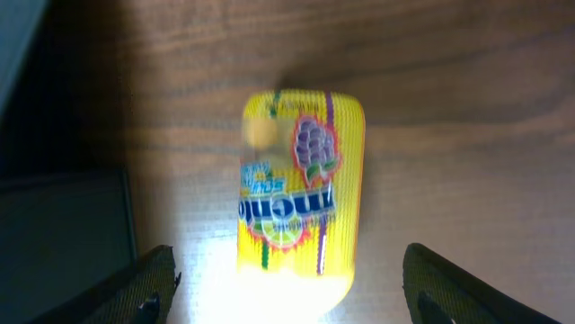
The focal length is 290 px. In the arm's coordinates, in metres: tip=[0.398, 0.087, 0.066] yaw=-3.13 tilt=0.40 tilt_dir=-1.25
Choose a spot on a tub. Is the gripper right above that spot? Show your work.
Tub: at (296, 292)
Going straight down, the gripper lands at: (291, 247)
Error right in the picture ~ 0.003 m
Error up in the picture ~ -0.020 m
Picture right, in the arm's axes = (cos(yaw), sin(yaw)) = (cos(-3.13), sin(-3.13)) = (-1.000, -0.012)
Picture up, in the arm's axes = (-sin(yaw), cos(yaw)) = (0.012, -1.000)
Move = error right * picture right + error up * picture up = 0.003 * (-1.000, -0.012) + (-0.020) * (0.012, -1.000) = (-0.003, 0.020) m
Target = tip + move = (0.398, 0.087) + (-0.003, 0.020) = (0.395, 0.107) m
Distance to move = sqrt((-0.003)**2 + 0.020**2) = 0.02022 m
Lined up (within 0.02 m)? 0.02022 >= 0.02, so no
